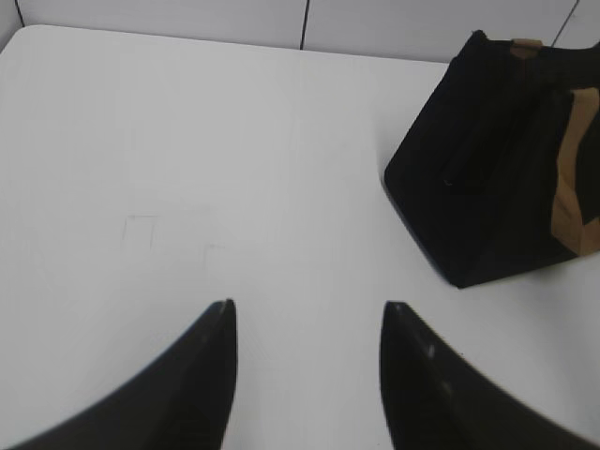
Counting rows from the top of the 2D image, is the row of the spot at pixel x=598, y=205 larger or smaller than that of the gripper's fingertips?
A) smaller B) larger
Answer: A) smaller
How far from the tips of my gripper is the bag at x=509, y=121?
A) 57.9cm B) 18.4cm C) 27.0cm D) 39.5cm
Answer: C) 27.0cm
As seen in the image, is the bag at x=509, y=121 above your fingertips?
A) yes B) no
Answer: A) yes
